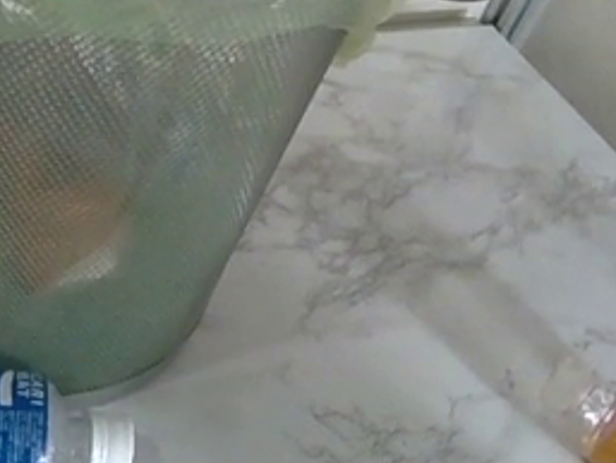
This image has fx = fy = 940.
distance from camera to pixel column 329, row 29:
0.352 meters
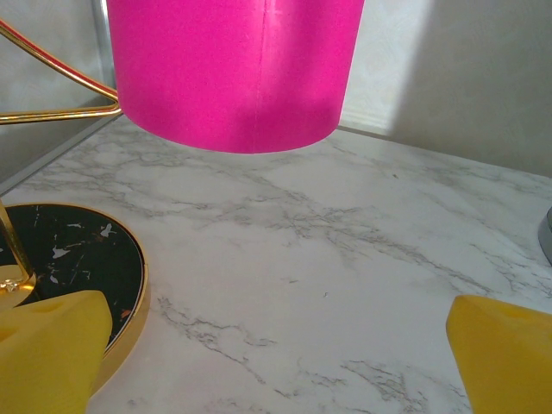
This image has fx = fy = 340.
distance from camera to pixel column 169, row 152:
0.357 meters
